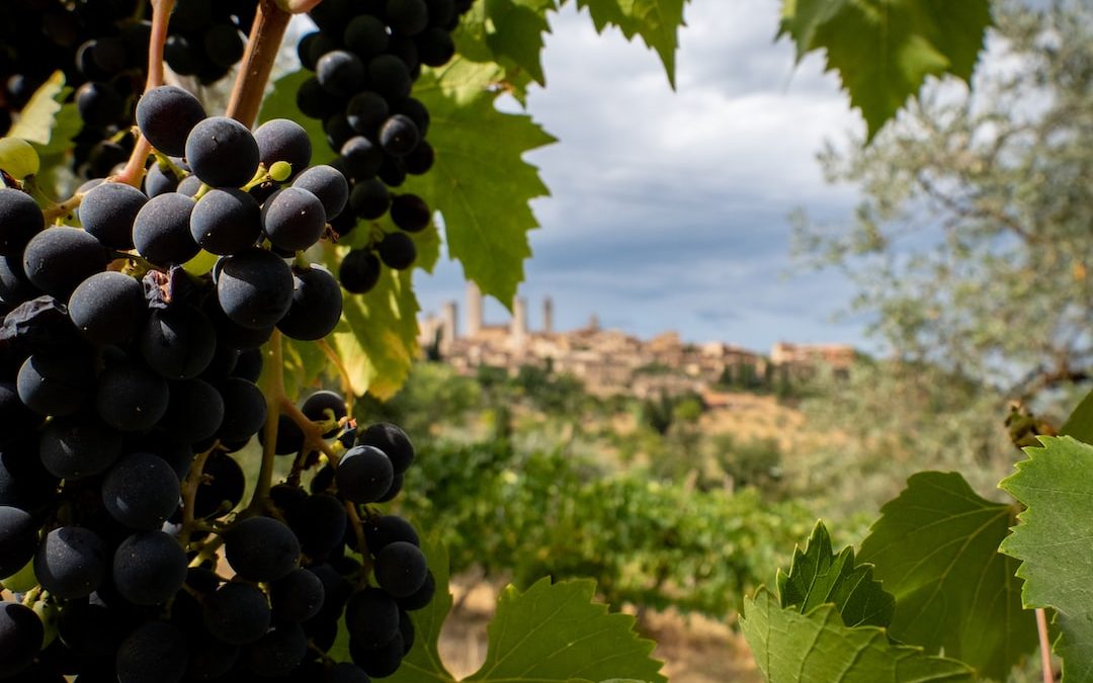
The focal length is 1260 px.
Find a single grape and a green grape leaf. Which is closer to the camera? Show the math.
Single grape: at (63, 260), depth ≈ 22.6 cm
Green grape leaf: at (480, 175), depth ≈ 39.5 cm
Depths: 22.6 < 39.5
Closer: single grape
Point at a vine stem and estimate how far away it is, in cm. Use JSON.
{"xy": [270, 421], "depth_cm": 25.8}
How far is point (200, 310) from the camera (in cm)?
22.9
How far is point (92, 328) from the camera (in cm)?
22.1
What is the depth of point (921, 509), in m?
0.320
